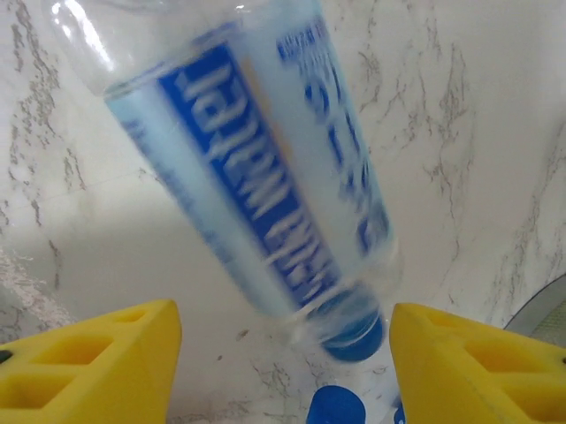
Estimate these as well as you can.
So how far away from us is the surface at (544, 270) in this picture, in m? ~0.288 metres
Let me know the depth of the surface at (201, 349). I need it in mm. ~167 millimetres
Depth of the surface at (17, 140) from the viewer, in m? ~0.109 metres
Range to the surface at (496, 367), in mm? ~70 millimetres
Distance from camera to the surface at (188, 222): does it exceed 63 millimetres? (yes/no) Yes
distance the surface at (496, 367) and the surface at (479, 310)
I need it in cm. ~22.8 centimetres
